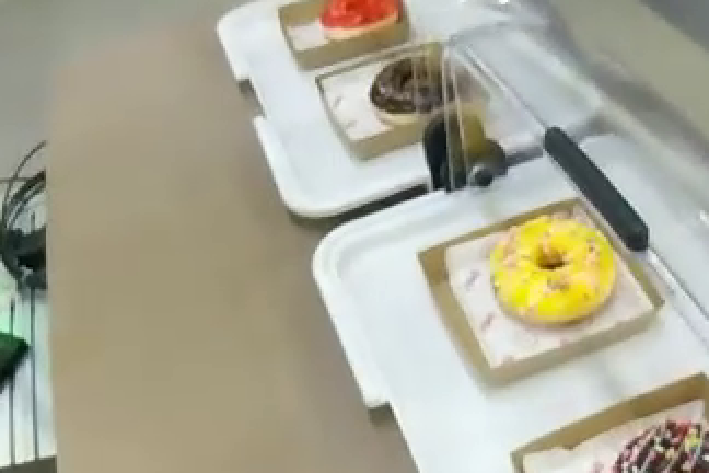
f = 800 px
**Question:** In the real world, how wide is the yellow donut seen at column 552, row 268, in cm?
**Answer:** My estimate is 9.1 centimeters.

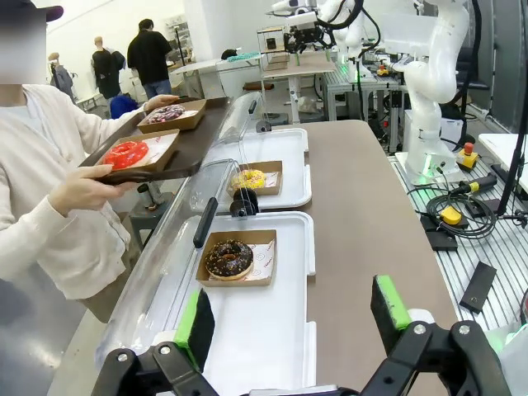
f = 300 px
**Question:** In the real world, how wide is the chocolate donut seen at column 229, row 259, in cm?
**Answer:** My estimate is 9.2 centimeters.

